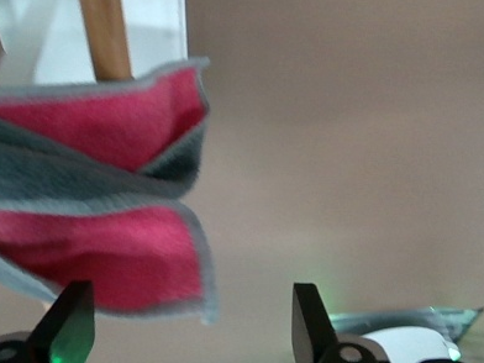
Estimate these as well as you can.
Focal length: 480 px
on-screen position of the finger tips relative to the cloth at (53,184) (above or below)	Below
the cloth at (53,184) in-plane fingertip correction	Left 4.4 centimeters, up 4.3 centimeters
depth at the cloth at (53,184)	15.3 centimeters
